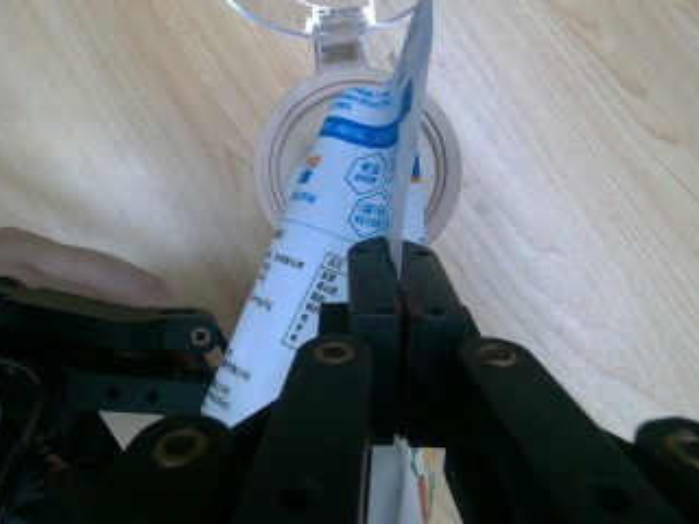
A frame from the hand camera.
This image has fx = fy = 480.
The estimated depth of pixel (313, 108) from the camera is 18.4 centimeters.
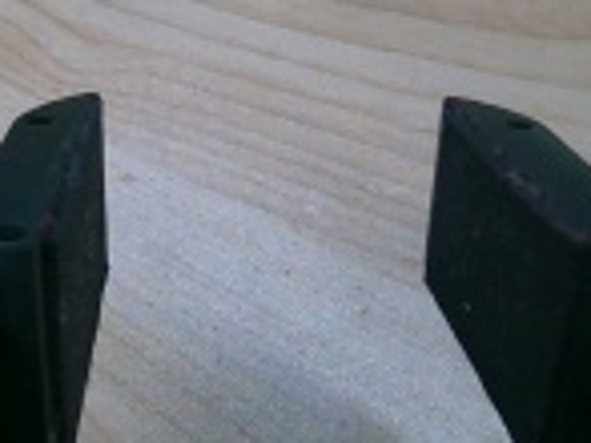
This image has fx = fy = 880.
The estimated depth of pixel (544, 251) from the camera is 7.9 centimeters.
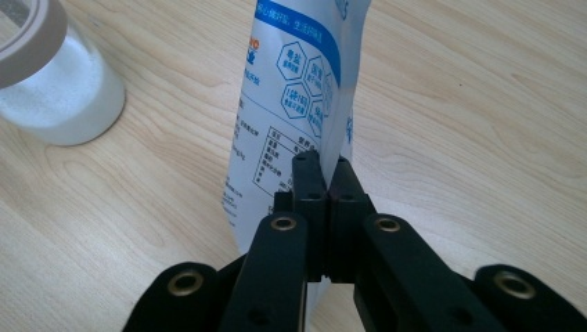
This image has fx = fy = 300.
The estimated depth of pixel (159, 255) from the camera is 20.9 centimeters.
